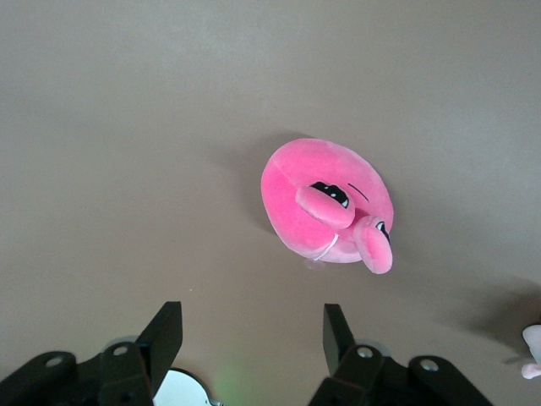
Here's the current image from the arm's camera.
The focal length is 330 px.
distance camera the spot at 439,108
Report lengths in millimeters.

It's roughly 449 millimeters from the lens.

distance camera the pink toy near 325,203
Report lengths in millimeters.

It's roughly 318 millimeters from the lens.

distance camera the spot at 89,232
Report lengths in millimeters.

It's roughly 548 millimeters from the lens.

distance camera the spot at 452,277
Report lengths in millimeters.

It's roughly 518 millimeters from the lens.

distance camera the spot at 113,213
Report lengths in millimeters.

It's roughly 534 millimeters from the lens.

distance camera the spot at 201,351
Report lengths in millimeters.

It's roughly 597 millimeters from the lens.

